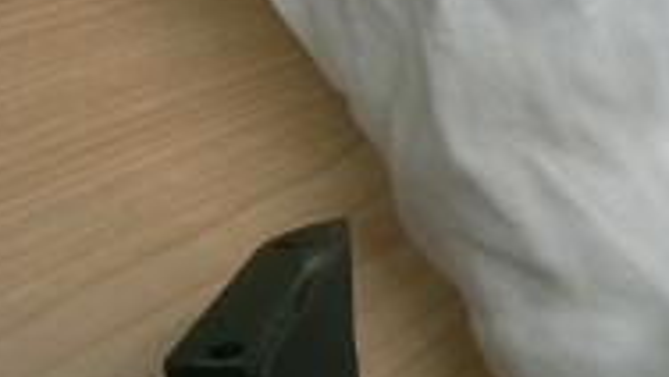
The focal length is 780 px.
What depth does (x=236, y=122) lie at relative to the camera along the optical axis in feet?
0.483

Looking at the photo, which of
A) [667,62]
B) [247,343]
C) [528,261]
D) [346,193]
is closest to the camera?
[247,343]

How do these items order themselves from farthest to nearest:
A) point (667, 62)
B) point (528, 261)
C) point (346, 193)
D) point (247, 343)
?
point (346, 193) > point (667, 62) > point (528, 261) > point (247, 343)

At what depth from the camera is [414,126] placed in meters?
0.107

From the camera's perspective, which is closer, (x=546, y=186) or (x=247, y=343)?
(x=247, y=343)

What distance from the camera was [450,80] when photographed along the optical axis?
10.5 cm

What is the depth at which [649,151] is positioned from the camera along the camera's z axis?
0.359 feet

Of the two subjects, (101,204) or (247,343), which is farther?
(101,204)

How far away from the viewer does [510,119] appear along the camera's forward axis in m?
0.104

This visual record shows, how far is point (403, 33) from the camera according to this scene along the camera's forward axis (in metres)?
0.113

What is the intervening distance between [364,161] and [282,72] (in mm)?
24

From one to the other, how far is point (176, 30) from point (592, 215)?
0.092m

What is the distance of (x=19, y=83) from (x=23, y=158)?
0.051 ft

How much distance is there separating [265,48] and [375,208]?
3.9 cm

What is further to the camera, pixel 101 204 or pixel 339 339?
pixel 101 204

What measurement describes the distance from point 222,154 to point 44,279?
0.114ft

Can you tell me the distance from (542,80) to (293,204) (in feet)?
0.168

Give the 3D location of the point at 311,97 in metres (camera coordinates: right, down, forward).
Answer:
(-0.004, -0.017, 0.151)

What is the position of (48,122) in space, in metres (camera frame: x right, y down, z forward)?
(-0.047, -0.011, 0.146)

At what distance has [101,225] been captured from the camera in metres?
0.136

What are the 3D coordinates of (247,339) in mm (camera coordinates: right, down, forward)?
(-8, 14, 75)

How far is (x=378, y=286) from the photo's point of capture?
132mm

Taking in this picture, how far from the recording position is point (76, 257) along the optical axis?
5.24 inches
